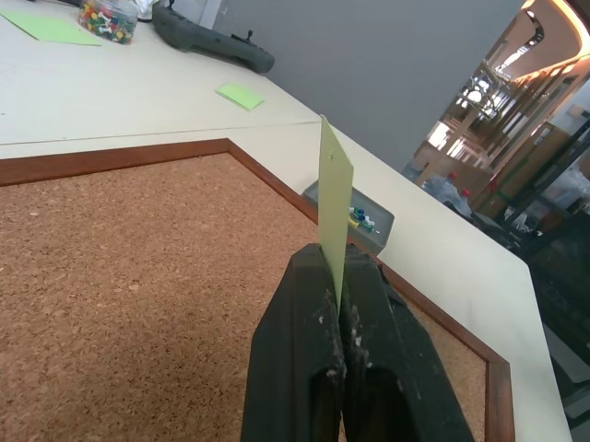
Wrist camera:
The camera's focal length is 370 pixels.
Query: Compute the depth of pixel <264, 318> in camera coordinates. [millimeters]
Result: about 69 millimeters
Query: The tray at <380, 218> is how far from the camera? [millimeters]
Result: about 395 millimeters
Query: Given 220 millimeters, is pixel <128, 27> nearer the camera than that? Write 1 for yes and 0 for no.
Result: 0
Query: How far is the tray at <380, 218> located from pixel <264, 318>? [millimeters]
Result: about 341 millimeters
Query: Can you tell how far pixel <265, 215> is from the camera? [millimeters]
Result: about 261 millimeters
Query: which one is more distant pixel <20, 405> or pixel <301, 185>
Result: pixel <301, 185>
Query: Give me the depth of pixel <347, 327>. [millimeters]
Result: about 63 millimeters
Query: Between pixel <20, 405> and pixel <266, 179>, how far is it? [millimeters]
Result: about 225 millimeters
